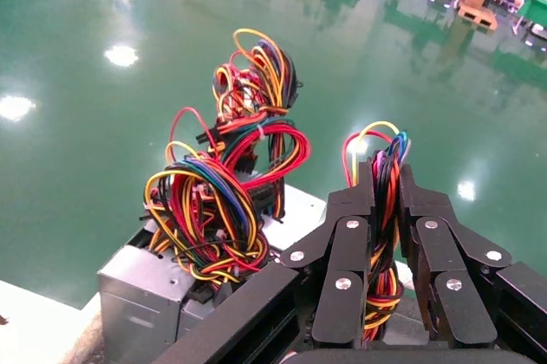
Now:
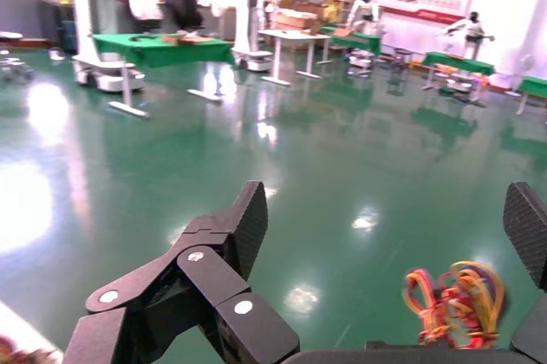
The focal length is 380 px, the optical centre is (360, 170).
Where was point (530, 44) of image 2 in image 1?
out of view
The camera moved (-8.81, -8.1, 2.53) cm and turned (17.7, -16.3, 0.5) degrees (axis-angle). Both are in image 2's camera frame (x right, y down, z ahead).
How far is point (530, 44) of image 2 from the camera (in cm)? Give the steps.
In image 1: out of view, so can't triangulate
Estimated depth ~ 577.6 cm
